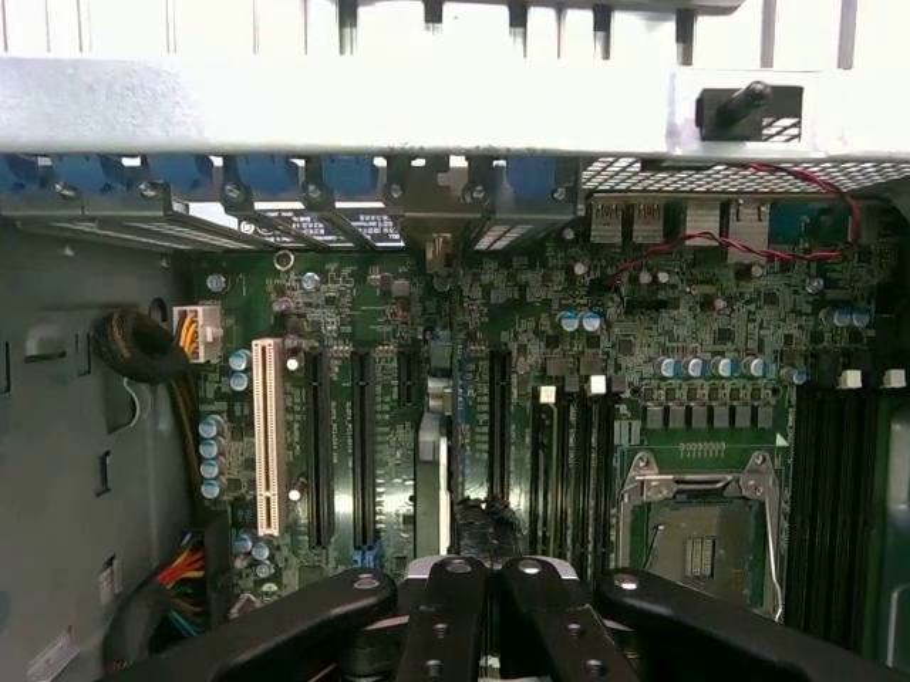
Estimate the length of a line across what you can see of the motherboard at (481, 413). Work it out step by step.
Actual size ≈ 27.4 cm
Endpoints: (201, 406), (797, 422)
Apparent size = √((797 − 201)² + (422 − 406)²) = 596 px
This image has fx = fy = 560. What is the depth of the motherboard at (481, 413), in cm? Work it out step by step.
Distance = focal length × actual size / apparent size = 560 × 27.4 / 596 = 25.7 cm
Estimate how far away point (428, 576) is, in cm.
10.5
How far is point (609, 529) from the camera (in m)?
0.257
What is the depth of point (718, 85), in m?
0.100
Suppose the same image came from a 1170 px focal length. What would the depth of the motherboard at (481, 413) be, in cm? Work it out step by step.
Distance = focal length × actual size / apparent size = 1170 × 27.4 / 596 = 53.8 cm
